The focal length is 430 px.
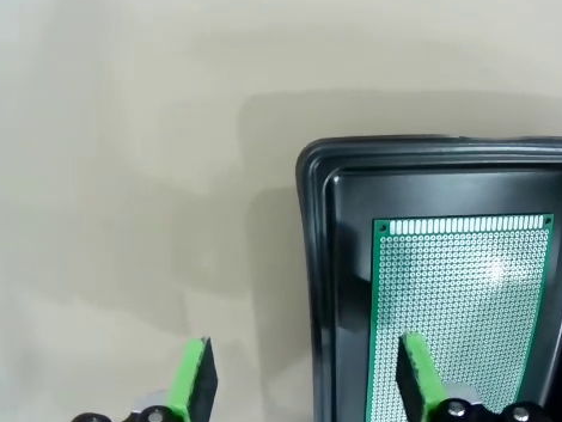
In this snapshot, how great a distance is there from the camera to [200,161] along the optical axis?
0.16m

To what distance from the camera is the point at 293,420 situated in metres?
0.19

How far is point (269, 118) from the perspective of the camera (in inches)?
6.03

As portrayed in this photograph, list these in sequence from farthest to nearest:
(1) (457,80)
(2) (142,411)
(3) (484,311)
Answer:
(3) (484,311) → (1) (457,80) → (2) (142,411)

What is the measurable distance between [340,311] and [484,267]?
6.4 cm

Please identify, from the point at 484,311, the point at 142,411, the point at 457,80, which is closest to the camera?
the point at 142,411

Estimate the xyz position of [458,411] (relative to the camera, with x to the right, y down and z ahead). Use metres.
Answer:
(0.046, 0.052, 0.097)

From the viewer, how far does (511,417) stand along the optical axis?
0.303 ft

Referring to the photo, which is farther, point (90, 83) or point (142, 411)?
point (90, 83)

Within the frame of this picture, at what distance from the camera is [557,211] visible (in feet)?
0.52

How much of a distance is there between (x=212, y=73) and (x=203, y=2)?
0.088ft

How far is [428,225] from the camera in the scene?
160 millimetres

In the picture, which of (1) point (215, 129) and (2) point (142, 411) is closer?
(2) point (142, 411)

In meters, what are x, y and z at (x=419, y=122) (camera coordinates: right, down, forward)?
(0.051, -0.033, 0.153)

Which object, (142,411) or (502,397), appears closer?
(142,411)

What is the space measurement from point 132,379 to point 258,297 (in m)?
0.08

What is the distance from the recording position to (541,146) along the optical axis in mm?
123

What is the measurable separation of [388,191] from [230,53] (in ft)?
0.25

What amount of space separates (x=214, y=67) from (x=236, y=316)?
98mm

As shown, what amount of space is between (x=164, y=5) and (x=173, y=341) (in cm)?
13.6

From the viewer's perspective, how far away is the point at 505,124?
15.2 cm

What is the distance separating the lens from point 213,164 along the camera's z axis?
0.518 ft

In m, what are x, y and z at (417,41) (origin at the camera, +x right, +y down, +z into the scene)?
(0.050, -0.063, 0.145)
